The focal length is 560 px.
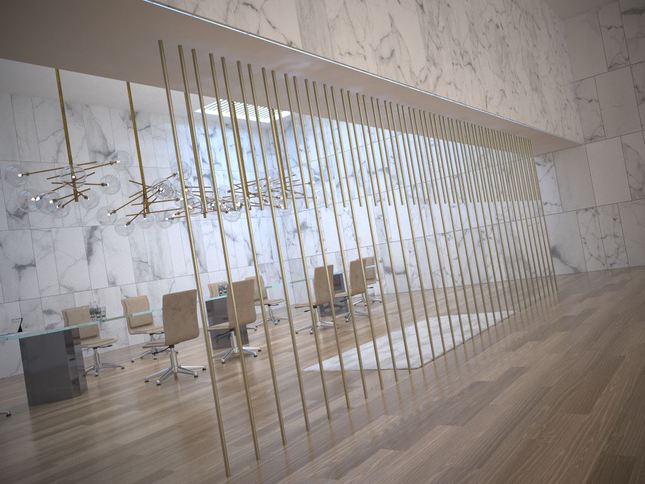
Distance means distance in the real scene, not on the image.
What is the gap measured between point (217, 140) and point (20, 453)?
424 inches

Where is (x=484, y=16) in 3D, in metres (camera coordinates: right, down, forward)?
(2.04, -2.85, 7.06)

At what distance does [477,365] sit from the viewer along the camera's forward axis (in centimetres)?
468

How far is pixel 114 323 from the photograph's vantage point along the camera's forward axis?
36.6 ft

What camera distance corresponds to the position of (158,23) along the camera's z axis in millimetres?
3038

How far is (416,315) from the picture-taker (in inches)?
343

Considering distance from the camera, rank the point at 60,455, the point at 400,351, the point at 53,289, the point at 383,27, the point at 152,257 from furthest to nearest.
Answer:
1. the point at 152,257
2. the point at 53,289
3. the point at 400,351
4. the point at 383,27
5. the point at 60,455

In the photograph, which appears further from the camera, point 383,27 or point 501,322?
point 501,322

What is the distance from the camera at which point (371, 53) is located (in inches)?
178

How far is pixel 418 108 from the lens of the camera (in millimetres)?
5910

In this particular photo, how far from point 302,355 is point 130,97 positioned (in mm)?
4443

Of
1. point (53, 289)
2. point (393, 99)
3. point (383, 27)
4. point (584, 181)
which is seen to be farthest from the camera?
point (584, 181)

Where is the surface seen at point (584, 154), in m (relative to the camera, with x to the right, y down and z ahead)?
(5.18, -1.72, 11.02)

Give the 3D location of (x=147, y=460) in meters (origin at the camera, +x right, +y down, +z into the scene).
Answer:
(-1.13, 1.40, 3.59)

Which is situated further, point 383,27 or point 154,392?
point 154,392

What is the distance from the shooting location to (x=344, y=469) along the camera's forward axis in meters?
2.89

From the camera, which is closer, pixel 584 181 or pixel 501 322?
pixel 501 322

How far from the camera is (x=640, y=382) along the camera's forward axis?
11.5 feet

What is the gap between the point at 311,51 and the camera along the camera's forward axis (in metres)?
3.84

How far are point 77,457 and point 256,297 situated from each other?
291 inches

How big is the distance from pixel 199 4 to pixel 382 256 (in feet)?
36.7

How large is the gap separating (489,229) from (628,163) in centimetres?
298

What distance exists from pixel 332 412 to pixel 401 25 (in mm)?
3416
